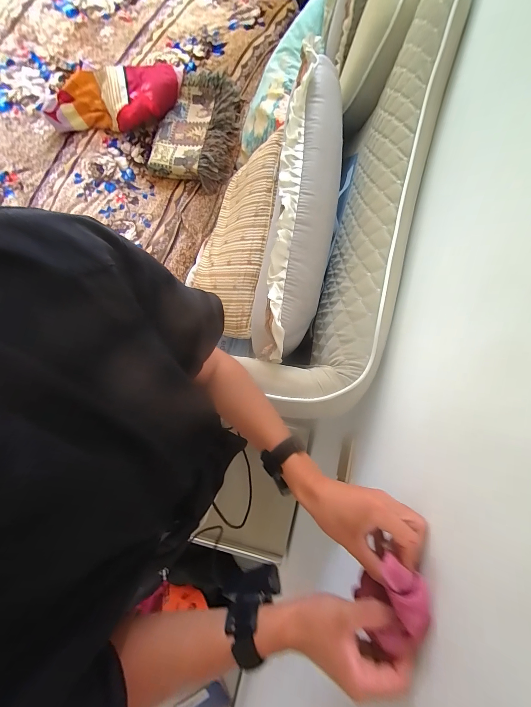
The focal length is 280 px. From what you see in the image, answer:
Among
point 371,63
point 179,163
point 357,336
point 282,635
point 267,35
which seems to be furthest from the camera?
point 267,35

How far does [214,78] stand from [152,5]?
68.2 cm

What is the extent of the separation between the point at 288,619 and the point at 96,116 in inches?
64.83

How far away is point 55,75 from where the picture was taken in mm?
1210

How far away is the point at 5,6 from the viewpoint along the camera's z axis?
1.314m

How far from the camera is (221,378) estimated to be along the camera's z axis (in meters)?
0.376

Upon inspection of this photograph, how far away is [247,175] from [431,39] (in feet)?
1.858

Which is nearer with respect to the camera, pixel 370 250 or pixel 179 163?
pixel 370 250

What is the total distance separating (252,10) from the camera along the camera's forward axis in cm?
136.7

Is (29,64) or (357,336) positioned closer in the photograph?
(357,336)

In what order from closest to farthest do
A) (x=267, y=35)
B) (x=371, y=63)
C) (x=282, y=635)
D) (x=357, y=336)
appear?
(x=282, y=635), (x=357, y=336), (x=371, y=63), (x=267, y=35)

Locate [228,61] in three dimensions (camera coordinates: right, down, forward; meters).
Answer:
(-0.169, -1.354, 1.298)

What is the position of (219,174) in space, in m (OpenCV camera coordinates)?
(-0.180, -0.703, 1.104)

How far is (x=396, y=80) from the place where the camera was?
64.6 cm

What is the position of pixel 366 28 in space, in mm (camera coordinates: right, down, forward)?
(294, -943, 813)

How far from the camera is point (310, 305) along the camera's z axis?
545 millimetres

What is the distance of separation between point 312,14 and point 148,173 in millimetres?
855

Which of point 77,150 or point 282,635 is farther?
point 77,150

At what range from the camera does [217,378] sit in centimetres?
37.5

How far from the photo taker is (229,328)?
88.4cm

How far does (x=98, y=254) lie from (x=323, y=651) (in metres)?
0.410

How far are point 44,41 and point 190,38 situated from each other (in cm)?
65.1

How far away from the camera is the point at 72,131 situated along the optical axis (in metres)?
1.139
